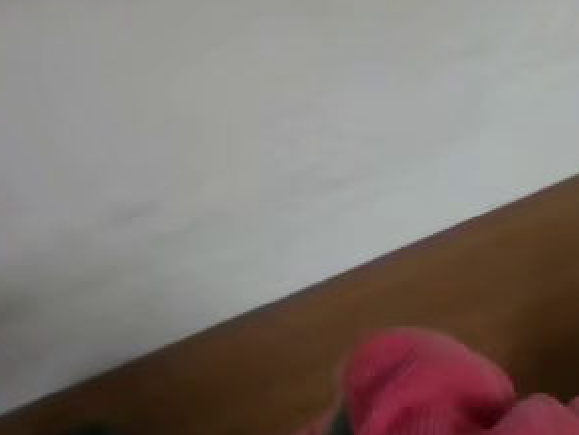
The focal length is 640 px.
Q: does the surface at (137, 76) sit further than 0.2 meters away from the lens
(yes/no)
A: yes
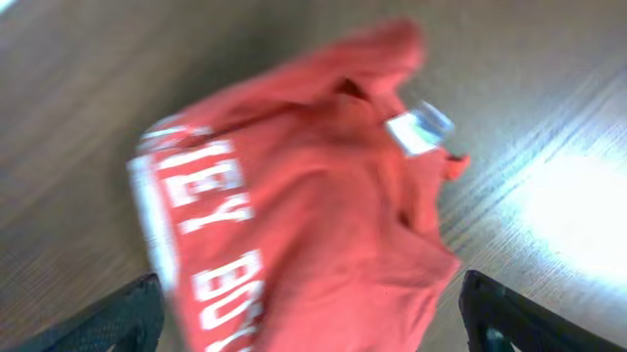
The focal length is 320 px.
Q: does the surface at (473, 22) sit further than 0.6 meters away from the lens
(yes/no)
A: no
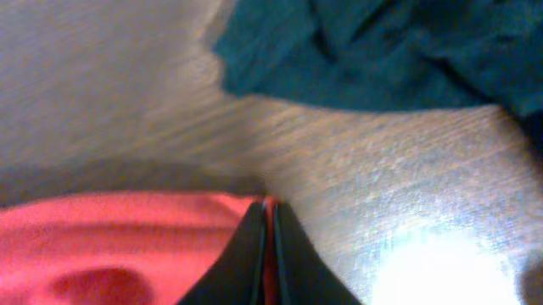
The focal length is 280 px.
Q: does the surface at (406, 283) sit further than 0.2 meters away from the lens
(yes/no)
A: no
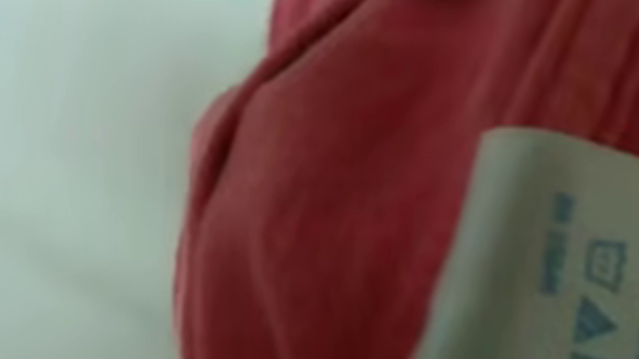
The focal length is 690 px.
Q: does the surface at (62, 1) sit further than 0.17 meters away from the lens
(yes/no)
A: yes
